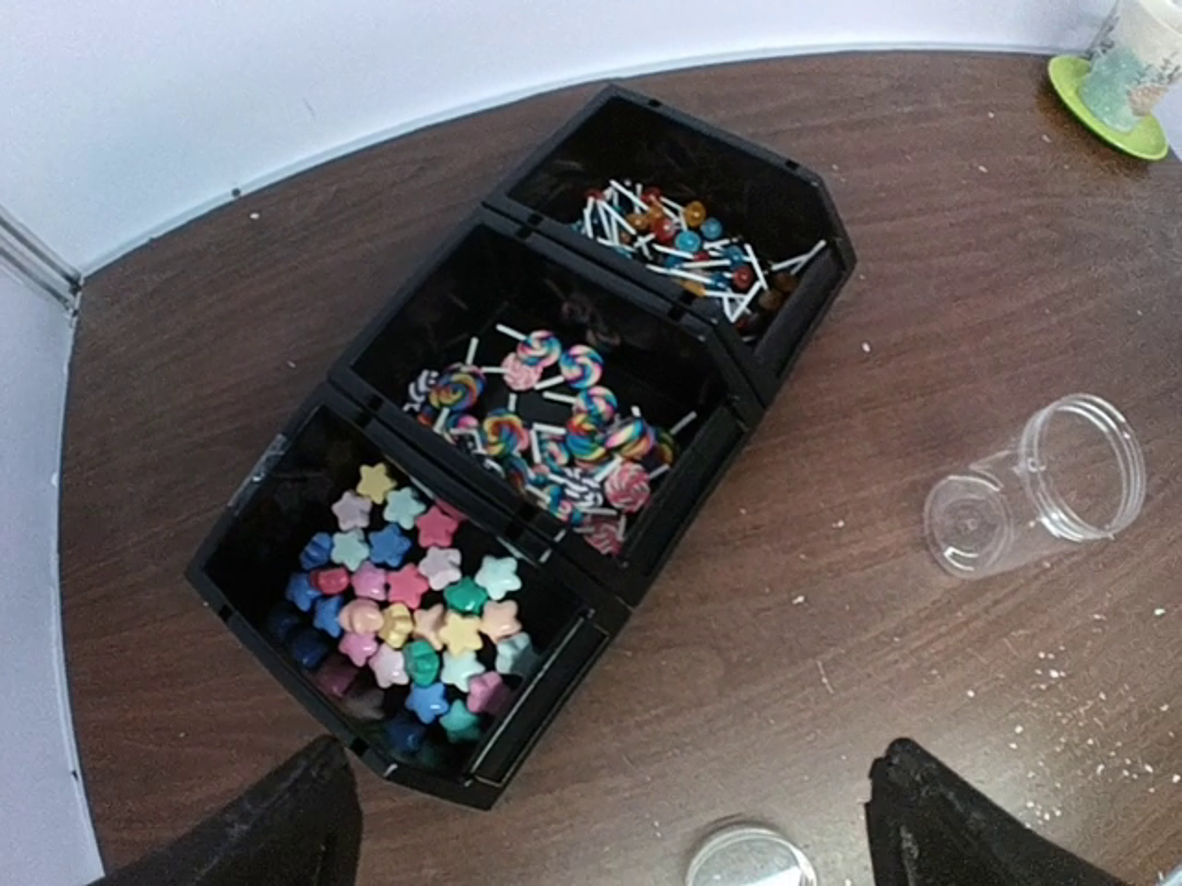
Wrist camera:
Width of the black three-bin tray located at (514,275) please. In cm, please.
about 18.0 cm
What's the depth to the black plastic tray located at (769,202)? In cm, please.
about 33.2 cm
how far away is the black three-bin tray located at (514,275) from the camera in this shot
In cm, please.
about 33.4 cm
